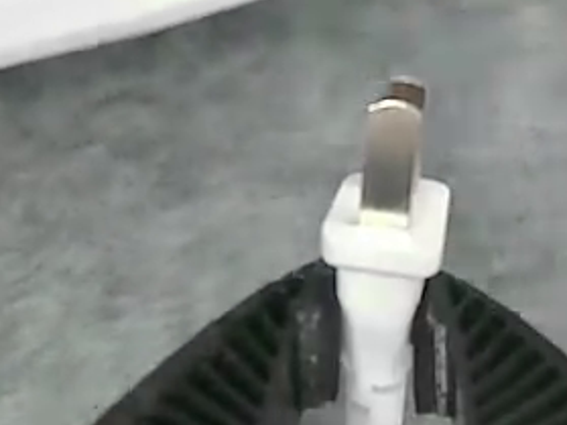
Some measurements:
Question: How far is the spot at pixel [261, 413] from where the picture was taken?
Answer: About 10.2 centimetres.

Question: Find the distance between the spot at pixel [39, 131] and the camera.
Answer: About 12.7 centimetres.

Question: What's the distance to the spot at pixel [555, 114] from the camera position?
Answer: About 13.0 centimetres.

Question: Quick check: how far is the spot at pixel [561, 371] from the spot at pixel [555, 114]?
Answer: About 4.3 centimetres.

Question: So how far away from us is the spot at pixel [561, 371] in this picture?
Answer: About 10.3 centimetres.

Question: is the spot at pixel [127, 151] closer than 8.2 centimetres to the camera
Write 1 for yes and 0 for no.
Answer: 0

